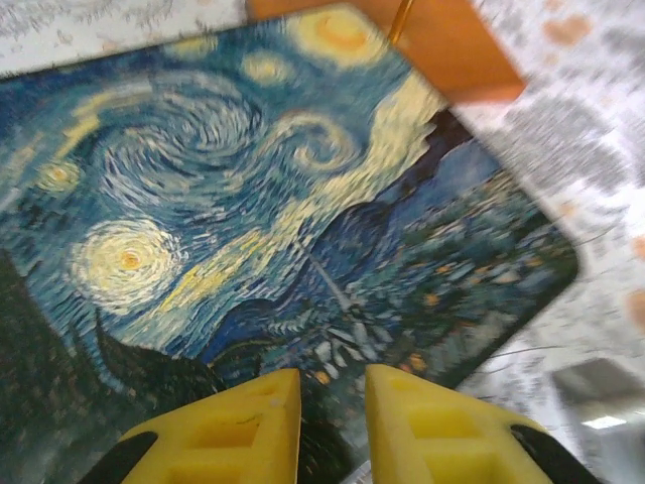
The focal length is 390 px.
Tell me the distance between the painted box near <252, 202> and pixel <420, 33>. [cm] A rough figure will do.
About 27 centimetres.
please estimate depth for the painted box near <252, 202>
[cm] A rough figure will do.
About 14 centimetres.
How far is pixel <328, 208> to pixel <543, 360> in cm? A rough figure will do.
About 18 centimetres.
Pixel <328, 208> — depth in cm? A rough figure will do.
About 14 centimetres.
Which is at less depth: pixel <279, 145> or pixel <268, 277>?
Pixel <268, 277>.
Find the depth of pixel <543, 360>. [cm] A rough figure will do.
About 23 centimetres.
